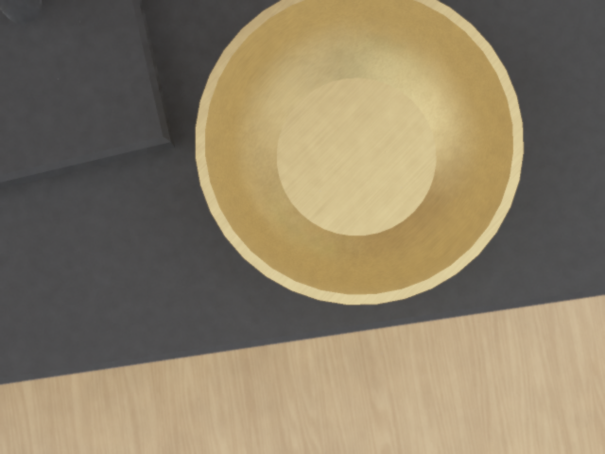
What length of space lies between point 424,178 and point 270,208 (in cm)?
5.2

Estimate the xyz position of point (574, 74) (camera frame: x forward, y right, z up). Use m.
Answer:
(0.404, 0.092, 0.052)

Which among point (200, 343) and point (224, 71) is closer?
point (224, 71)

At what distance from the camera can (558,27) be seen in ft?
1.330

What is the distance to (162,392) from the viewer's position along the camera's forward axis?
1.078 m

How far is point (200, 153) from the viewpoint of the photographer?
36.9 centimetres

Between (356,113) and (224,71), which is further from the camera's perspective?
(356,113)

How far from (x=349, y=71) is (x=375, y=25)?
0.020m

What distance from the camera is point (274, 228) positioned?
1.274 feet

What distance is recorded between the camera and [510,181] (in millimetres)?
366

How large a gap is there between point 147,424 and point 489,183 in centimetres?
74.9

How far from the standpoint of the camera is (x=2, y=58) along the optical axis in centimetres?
39.3

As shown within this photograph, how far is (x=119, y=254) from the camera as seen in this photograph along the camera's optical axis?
40.0cm

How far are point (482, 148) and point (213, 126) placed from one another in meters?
0.087

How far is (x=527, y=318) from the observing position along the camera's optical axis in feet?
3.539

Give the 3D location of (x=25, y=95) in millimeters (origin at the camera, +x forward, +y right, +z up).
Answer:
(391, -91, 43)

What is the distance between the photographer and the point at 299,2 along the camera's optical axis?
37.3 cm

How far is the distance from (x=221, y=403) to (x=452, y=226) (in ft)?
2.364

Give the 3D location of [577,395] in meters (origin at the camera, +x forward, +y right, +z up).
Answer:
(1.071, 0.247, -0.151)

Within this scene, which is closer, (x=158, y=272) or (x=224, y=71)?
(x=224, y=71)

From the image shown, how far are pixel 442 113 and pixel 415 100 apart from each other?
0.034 feet
